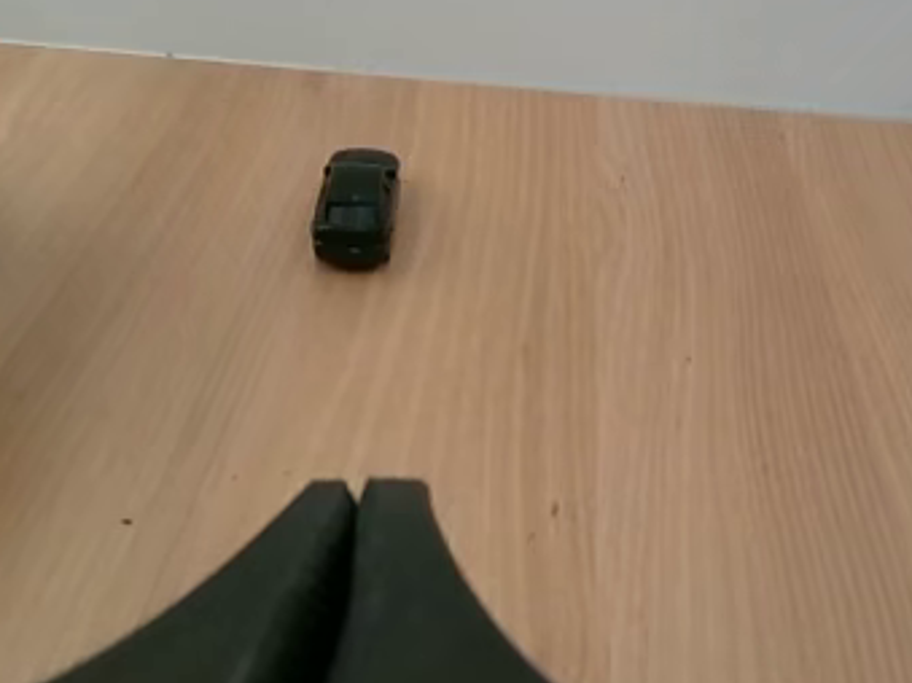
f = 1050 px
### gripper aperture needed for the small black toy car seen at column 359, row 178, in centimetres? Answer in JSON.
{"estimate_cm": 2.7}

